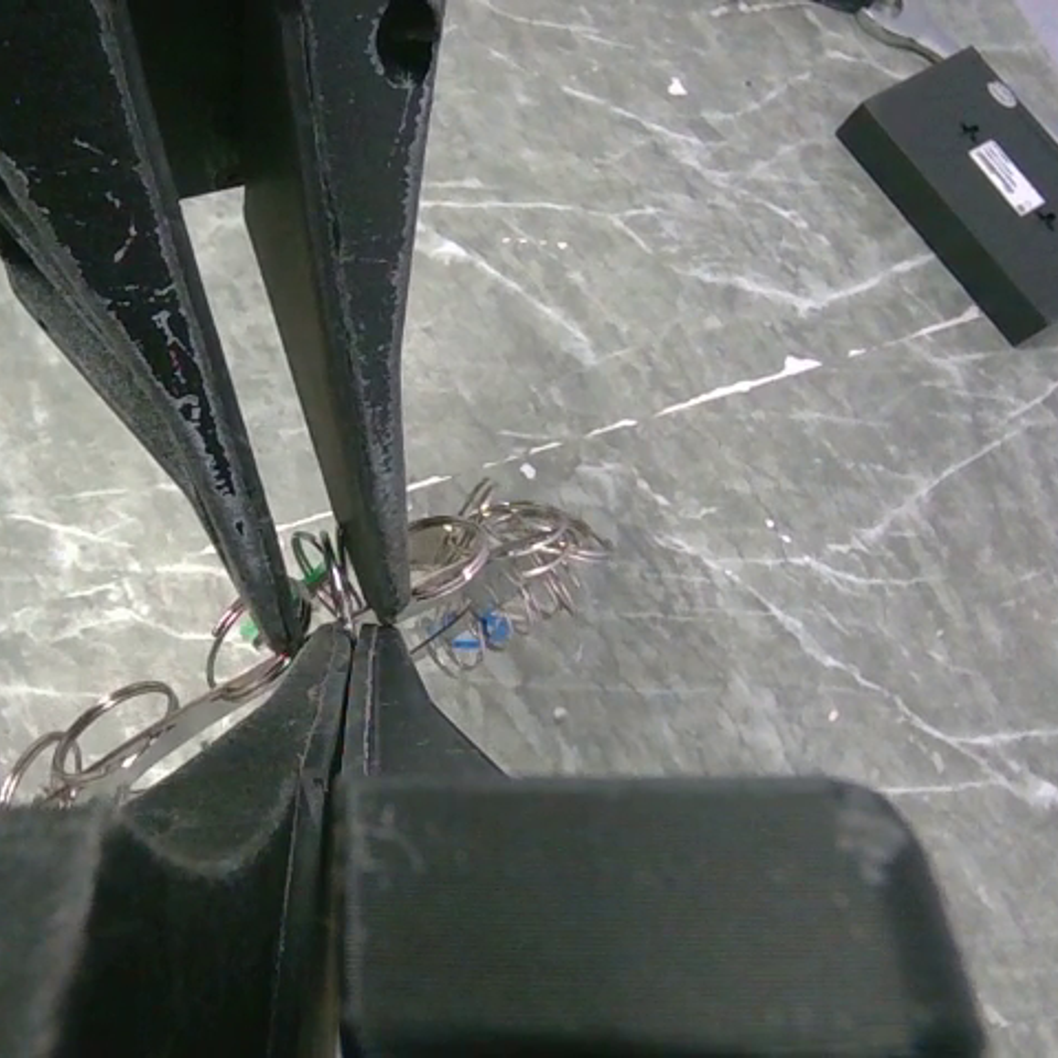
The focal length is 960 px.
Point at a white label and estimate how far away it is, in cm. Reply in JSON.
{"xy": [995, 164], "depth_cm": 53.1}
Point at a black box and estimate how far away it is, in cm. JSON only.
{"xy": [1032, 241], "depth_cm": 51.8}
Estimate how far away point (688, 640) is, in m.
0.435
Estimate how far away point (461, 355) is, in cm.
46.0
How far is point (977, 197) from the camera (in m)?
0.521
